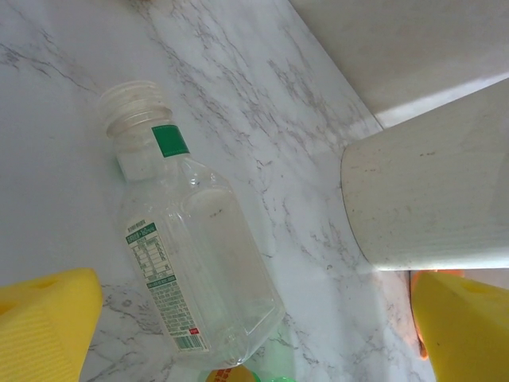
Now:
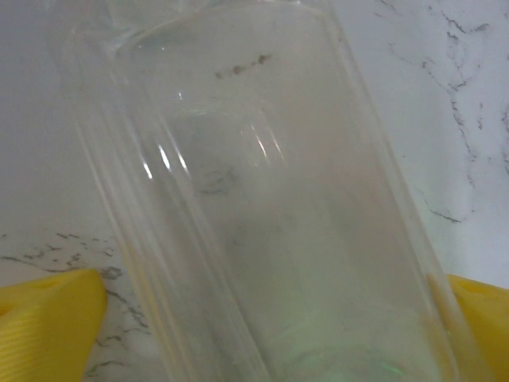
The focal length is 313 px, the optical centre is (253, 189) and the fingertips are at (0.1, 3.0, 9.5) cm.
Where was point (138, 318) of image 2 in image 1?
[141, 326]
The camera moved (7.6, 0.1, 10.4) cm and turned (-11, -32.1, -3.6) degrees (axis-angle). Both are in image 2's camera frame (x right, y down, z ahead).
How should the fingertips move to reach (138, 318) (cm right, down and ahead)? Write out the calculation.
Match in image 1: (141, 326)
Lens distortion: small
Without the rotation = (141, 326) rotated by (11, 32.1, 3.6) degrees = (318, 253)
Parallax in x = 318 − 138 = 180 px
Pixels from centre = 318 − 253 = 65 px
Depth = (focal length × move right − pixels from centre × move ahead) / parallax = (313 × 7.6 − 65 × 10.4) / 180 = (2378.8 − 676) / 180 = 1702.8 / 180 = 9.5 cm
Right of the camera = (x − centre x) × depth / focal length = (138 − 253) × 9.5 / 313 = -3.5 cm
Down from the camera = (y − centre y) × depth / focal length = (318 − 189) × 9.5 / 313 = 3.9 cm
From the fingertips = (right, down, depth) − fingertips = (-3.5, 3.9, 9.5) − (0.1, 3.0, 9.5) = (-3.6, 0.9, 0.0) cm
Would closing now pinch that exact spot? maybe
